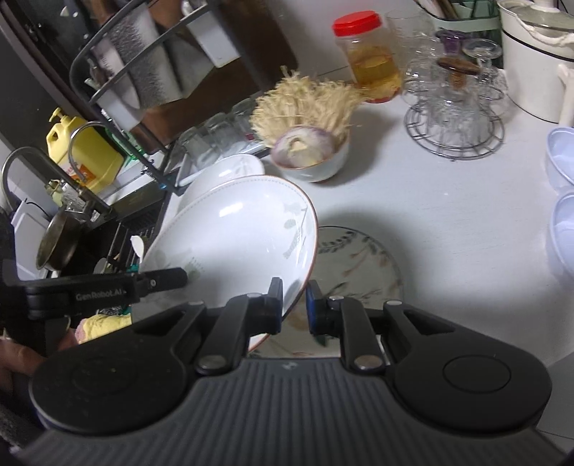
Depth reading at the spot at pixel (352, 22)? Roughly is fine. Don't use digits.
three hundred forty-eight millimetres

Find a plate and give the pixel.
(230, 244)

